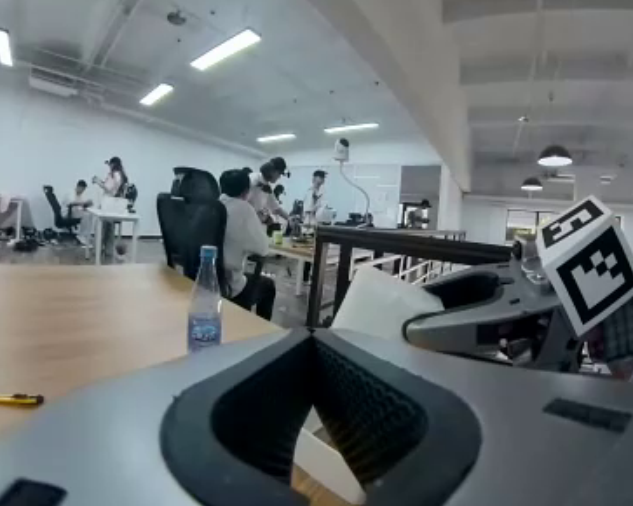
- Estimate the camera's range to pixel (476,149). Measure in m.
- Approximately 5.37 meters.
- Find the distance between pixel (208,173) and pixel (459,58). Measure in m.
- That's roughly 4.17 meters.
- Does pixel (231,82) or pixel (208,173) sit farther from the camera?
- pixel (231,82)
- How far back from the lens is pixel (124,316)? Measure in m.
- Looks like 0.60 meters.
